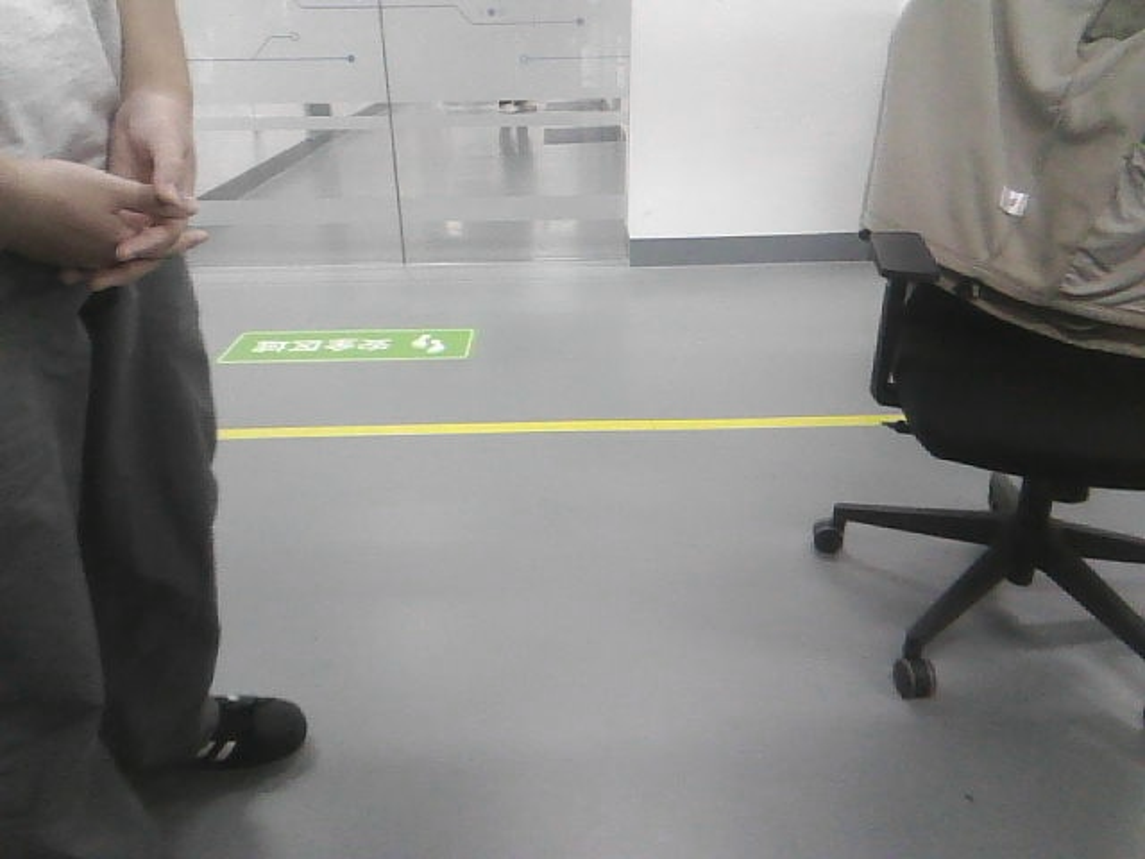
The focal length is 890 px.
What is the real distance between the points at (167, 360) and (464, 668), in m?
0.781
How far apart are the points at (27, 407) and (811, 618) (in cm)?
124.0
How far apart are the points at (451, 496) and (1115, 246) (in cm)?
128.3
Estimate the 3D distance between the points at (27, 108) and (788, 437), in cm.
176.2
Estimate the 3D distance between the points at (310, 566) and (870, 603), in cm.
102.9
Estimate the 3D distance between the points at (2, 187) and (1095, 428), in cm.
118.7
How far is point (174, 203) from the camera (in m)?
0.631
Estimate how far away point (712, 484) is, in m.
1.924
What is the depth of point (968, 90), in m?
1.399
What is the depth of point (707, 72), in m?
3.260
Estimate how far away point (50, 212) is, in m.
0.569
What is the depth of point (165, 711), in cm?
108.6
